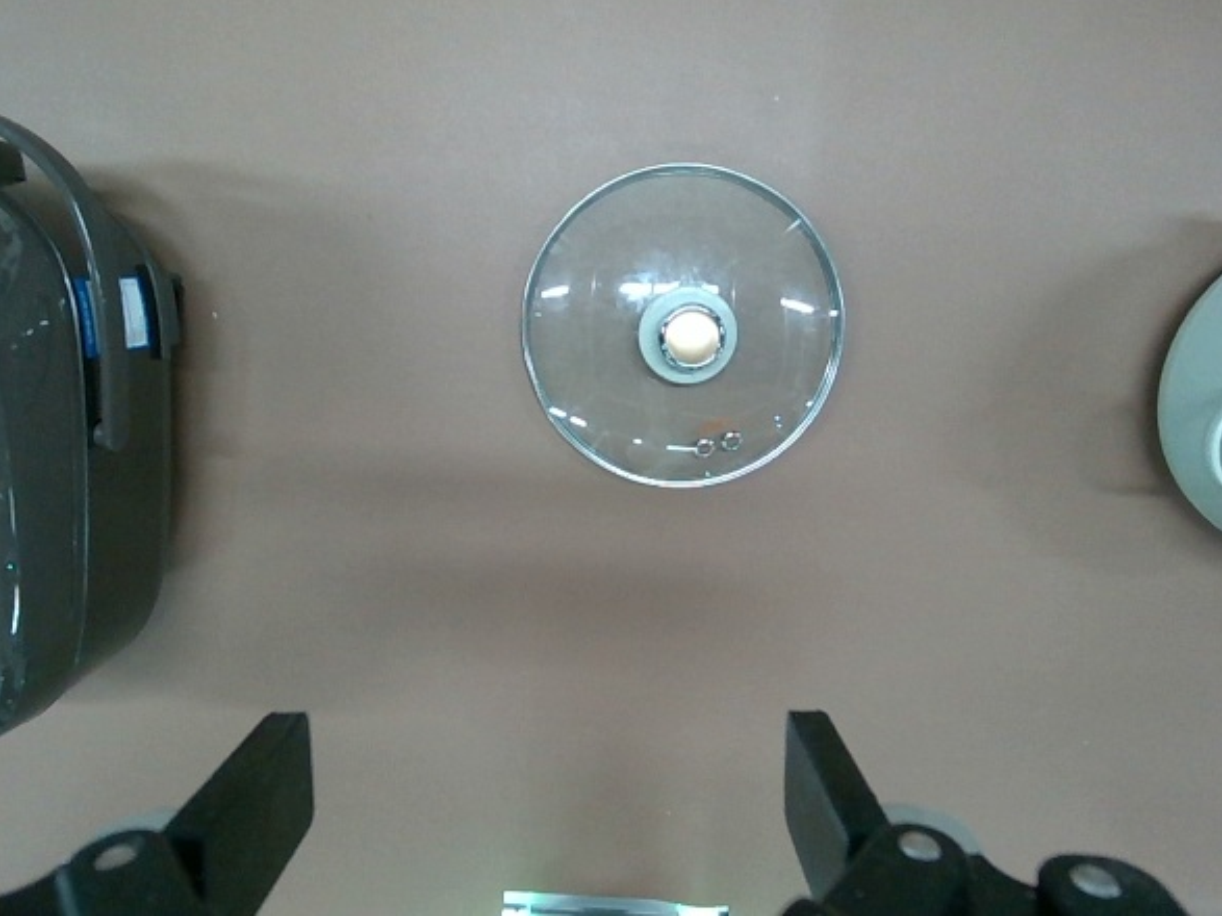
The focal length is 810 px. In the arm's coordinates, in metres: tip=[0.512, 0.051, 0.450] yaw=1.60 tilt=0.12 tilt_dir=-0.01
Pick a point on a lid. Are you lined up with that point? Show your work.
Lid: pixel (685, 311)
Spot straight below the gripper: (590, 385)
Offset right in the picture ≈ 0.069 m
Offset up in the picture ≈ 0.056 m
Picture right, in the arm's axes = (cos(yaw), sin(yaw)) = (cos(1.60), sin(1.60)) = (-0.029, 1.000)
Picture up, in the arm's axes = (-sin(yaw), cos(yaw)) = (-1.000, -0.029)
Move = offset right · picture right + offset up · picture up = 0.069 · (-0.029, 1.000) + 0.056 · (-1.000, -0.029) = (-0.058, 0.067) m
Target = tip + move = (0.512, 0.051) + (-0.058, 0.067) = (0.454, 0.118) m
Length of the move = √((-0.058)² + 0.067²) = 0.089 m
Lined up (within 0.02 m)? 0.089 ≥ 0.02, so no
